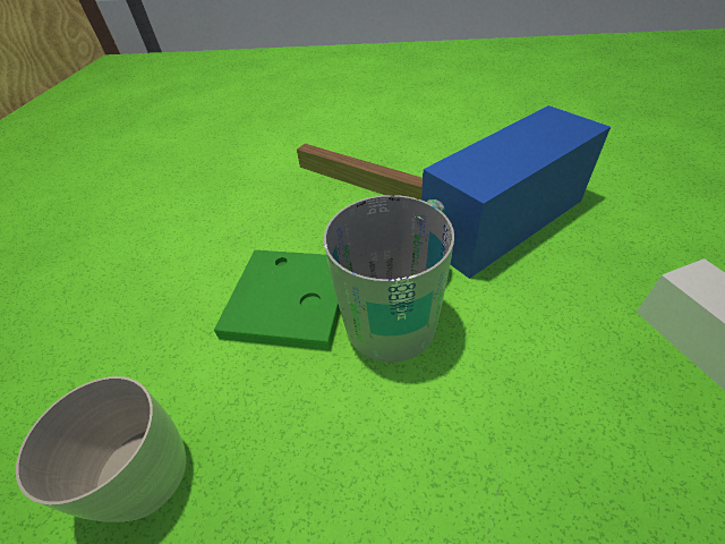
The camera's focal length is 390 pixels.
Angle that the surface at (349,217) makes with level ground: 89 degrees
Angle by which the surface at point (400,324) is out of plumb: 3 degrees
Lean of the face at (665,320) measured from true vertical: 0 degrees
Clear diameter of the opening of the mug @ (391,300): 3in
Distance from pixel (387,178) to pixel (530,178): 5in
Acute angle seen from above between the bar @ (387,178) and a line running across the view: 34 degrees
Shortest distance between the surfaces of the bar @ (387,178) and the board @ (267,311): 4in
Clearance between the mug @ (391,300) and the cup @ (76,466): 4in
